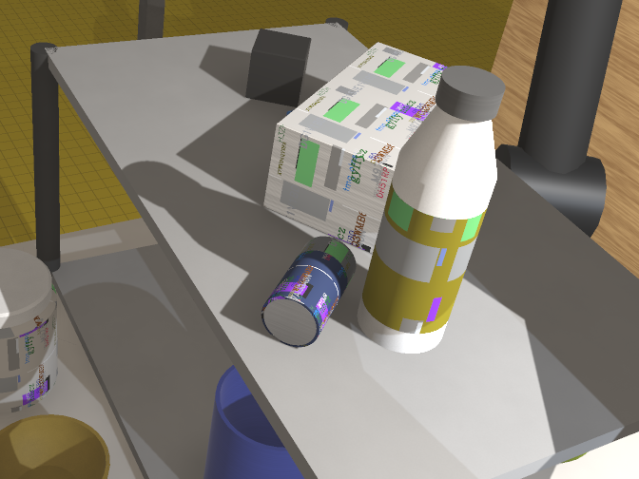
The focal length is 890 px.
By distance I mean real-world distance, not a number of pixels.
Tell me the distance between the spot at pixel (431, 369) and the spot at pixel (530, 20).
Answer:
66.7cm
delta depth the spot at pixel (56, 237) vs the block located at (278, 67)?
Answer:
13.5cm
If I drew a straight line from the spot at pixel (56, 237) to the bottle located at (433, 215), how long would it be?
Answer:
47.1cm
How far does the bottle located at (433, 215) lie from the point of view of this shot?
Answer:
43.3cm
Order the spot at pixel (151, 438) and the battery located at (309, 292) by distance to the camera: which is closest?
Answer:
The battery located at (309, 292)
